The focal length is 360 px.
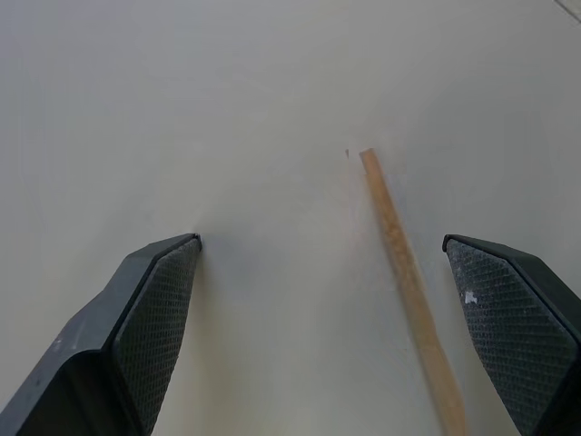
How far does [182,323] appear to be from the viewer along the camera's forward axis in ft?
0.285

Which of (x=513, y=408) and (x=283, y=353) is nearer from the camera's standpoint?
(x=513, y=408)

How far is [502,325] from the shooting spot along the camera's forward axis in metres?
0.076

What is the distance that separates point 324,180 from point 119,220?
0.208ft

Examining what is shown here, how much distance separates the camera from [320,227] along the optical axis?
4.29 inches

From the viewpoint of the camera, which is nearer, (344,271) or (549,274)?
(549,274)

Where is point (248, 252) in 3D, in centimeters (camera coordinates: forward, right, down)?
(10.7, -1.3, 1.0)

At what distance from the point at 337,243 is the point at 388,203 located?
0.066ft

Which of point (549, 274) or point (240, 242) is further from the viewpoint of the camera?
point (240, 242)

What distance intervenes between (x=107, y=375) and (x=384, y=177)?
0.290 ft

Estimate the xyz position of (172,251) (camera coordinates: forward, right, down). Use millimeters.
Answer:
(84, -28, 8)

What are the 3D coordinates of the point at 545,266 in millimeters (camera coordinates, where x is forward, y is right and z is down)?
(74, 53, 10)

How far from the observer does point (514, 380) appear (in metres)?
0.071

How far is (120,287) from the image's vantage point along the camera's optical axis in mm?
67

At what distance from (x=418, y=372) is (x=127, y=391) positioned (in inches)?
3.02

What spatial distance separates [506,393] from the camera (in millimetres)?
74

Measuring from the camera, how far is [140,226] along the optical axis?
10.8 centimetres

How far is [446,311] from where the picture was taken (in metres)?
0.104

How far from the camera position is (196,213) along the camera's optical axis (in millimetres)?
108

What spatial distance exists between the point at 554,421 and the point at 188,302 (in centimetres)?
7.9
